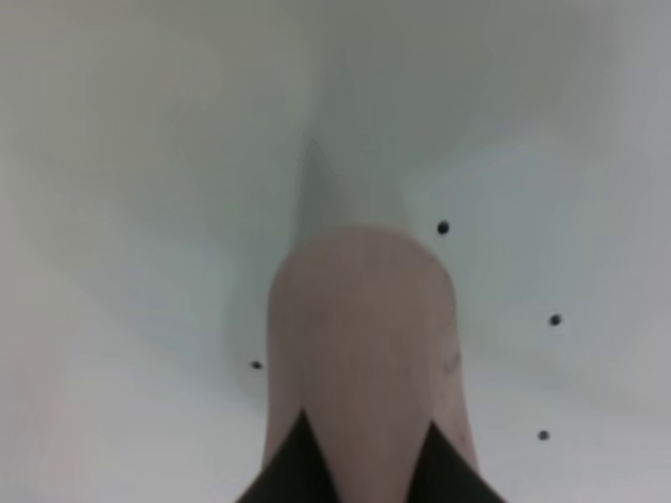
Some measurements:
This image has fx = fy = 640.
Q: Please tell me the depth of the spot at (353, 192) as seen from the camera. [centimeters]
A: 15.9 cm
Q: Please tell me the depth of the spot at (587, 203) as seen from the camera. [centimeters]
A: 15.9 cm
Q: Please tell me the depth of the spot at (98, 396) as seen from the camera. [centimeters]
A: 17.6 cm
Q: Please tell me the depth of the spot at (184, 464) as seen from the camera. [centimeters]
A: 18.0 cm
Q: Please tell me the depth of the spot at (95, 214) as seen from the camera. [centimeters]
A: 16.3 cm
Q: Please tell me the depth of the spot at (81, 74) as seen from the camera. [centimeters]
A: 15.4 cm
